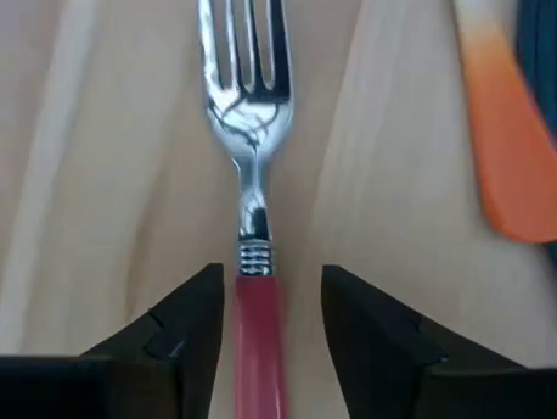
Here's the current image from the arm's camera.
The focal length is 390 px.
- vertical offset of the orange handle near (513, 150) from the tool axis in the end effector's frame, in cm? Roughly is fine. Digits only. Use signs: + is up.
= 3
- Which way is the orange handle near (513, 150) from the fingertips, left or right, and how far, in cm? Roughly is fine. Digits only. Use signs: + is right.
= 7
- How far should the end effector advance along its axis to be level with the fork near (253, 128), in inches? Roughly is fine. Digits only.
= 1
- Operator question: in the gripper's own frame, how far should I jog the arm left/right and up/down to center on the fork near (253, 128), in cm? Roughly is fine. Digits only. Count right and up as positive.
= [-1, 4]
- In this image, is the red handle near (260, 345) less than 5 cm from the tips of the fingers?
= Yes
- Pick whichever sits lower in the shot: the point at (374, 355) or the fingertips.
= The point at (374, 355)
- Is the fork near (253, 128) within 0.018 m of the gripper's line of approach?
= No
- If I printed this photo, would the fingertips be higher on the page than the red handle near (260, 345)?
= Yes
